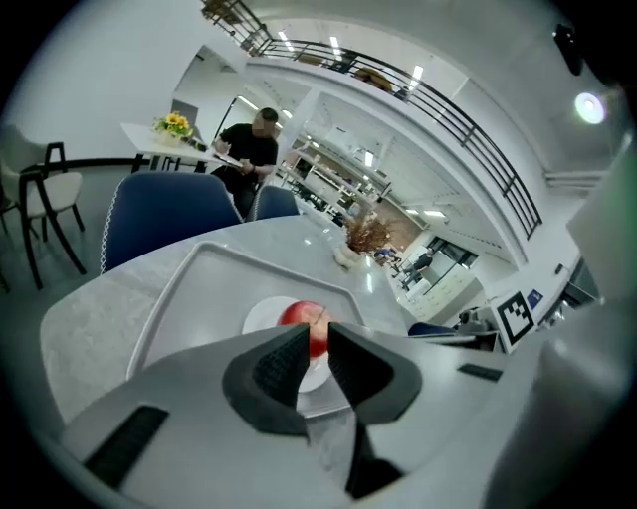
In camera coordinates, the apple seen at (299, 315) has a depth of 0.18 m.
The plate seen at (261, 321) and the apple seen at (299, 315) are 0.08 m apart.
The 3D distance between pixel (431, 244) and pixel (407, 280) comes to 1.76 m.
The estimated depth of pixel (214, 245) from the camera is 0.25 m.
